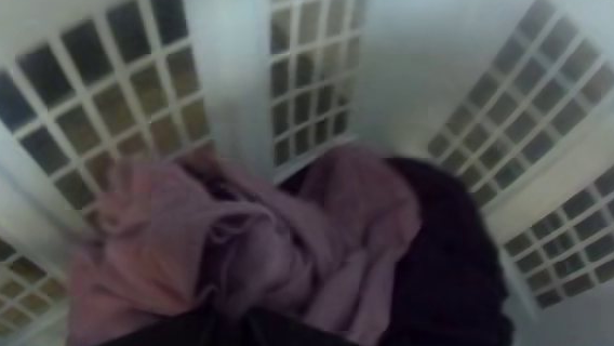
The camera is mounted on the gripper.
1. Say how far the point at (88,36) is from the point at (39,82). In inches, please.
1.2
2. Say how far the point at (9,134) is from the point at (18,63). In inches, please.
1.5
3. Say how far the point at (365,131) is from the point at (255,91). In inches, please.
6.2
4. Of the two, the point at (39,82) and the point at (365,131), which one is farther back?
point at (365,131)
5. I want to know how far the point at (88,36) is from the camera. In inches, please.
5.3
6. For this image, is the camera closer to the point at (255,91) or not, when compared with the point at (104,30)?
No
